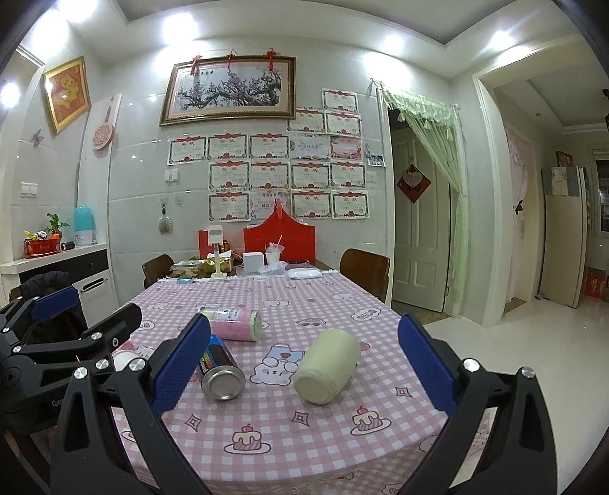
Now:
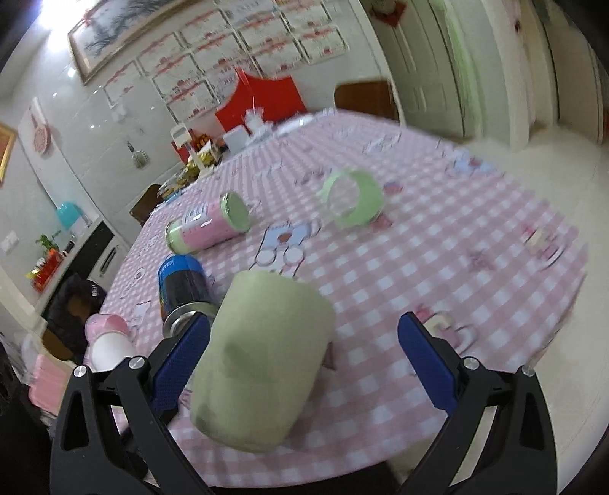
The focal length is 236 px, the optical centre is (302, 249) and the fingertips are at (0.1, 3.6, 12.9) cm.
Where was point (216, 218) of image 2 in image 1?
[243, 324]
